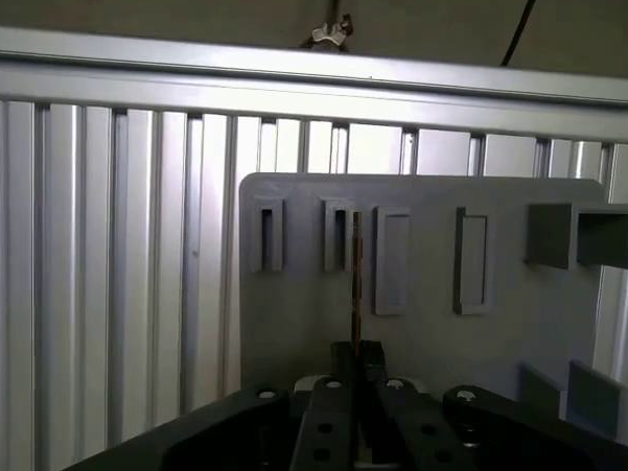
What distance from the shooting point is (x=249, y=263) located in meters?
0.219

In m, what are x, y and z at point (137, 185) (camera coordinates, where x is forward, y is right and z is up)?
(0.225, -0.095, 0.027)

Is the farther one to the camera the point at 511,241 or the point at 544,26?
the point at 544,26

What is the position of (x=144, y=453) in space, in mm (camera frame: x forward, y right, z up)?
(84, -35, -45)

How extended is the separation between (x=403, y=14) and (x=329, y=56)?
0.884 m

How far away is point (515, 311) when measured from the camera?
0.231 metres

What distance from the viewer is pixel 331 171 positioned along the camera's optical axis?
0.230 meters

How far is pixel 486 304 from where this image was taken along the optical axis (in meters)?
0.223

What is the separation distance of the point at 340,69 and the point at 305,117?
0.032m

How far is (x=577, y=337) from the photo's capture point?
235mm

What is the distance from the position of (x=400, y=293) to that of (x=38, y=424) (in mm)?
216

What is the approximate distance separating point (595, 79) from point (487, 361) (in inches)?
6.81

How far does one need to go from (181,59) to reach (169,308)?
13.5 cm

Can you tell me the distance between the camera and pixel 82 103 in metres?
0.221

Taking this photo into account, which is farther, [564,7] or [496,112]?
[564,7]

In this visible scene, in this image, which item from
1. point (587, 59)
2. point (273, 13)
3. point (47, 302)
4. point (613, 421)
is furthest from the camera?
point (587, 59)

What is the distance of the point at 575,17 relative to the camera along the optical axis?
3.276 feet

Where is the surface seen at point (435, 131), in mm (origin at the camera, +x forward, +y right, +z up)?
(230, 68, 58)

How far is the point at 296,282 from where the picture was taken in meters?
0.223

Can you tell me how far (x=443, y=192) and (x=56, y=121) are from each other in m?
0.210

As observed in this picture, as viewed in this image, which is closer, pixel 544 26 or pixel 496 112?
pixel 496 112

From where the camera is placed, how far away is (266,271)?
222 millimetres

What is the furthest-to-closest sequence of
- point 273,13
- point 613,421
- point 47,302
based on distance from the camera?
point 273,13, point 47,302, point 613,421
